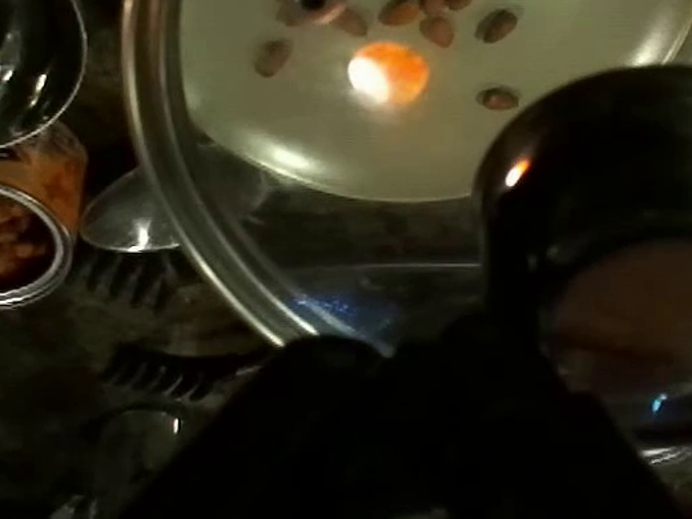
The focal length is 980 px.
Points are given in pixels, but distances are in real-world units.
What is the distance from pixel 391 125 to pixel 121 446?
293 mm

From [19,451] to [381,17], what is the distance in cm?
38.5

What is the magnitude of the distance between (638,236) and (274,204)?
1.293 feet

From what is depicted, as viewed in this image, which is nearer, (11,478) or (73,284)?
(73,284)

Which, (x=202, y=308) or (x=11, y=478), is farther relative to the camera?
(x=11, y=478)

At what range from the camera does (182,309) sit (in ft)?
1.87

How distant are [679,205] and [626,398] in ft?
0.11

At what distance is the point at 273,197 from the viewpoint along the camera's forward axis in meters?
0.51

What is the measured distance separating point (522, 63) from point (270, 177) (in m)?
0.14

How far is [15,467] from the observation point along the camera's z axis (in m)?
0.67

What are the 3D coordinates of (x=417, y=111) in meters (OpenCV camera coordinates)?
(0.036, -0.074, 0.482)

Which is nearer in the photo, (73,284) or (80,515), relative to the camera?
(73,284)

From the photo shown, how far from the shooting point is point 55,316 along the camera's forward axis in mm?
572

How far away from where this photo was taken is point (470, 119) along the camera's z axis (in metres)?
0.49

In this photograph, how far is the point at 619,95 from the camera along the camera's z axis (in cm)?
14.2

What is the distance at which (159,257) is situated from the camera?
53.8 cm

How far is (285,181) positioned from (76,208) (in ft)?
0.33

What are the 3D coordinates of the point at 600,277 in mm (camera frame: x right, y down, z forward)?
(35, 3, 133)

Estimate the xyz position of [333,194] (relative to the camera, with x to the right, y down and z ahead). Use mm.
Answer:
(-6, -34, 515)

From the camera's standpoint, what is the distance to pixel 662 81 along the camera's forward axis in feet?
0.46

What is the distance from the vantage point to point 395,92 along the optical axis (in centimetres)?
47.3
